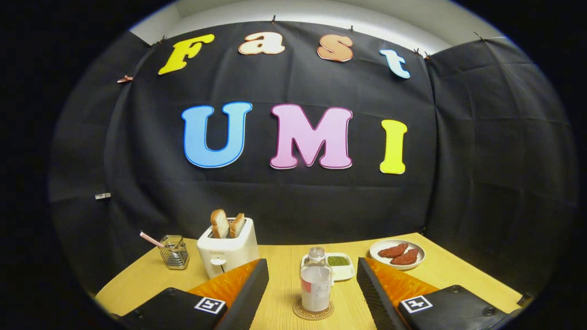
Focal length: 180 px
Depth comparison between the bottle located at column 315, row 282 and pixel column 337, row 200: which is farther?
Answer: Pixel column 337, row 200.
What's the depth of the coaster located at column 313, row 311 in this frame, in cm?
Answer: 24.9 cm.
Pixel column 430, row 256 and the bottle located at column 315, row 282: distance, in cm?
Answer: 49.3 cm.
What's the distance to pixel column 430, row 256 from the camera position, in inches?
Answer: 16.7 in.
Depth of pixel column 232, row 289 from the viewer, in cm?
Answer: 8.5 cm.
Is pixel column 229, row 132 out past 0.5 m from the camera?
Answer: Yes.
